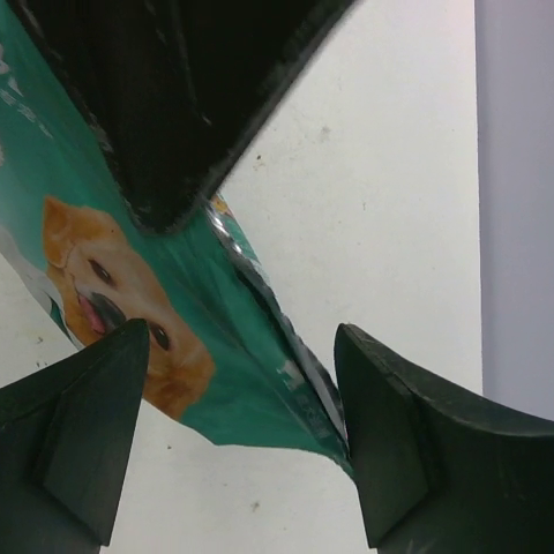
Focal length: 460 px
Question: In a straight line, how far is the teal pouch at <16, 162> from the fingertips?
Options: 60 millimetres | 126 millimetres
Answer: 126 millimetres

